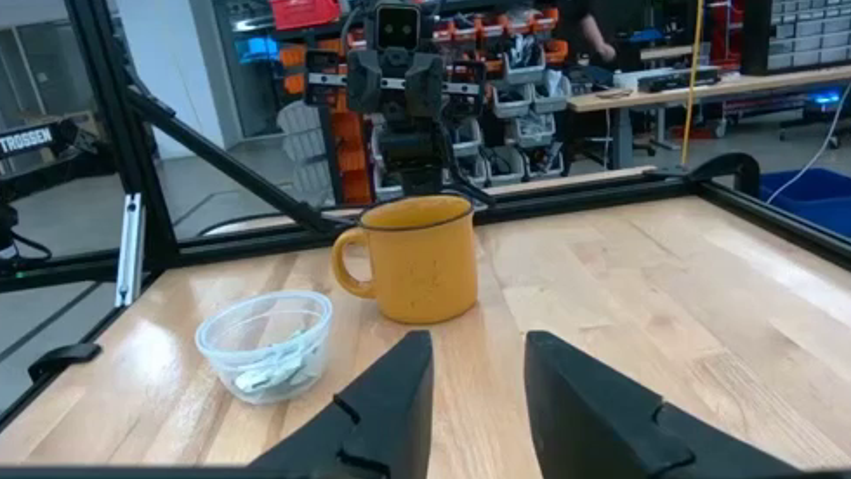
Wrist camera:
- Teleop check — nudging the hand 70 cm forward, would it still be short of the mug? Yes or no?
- No.
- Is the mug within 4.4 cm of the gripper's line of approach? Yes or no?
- No.
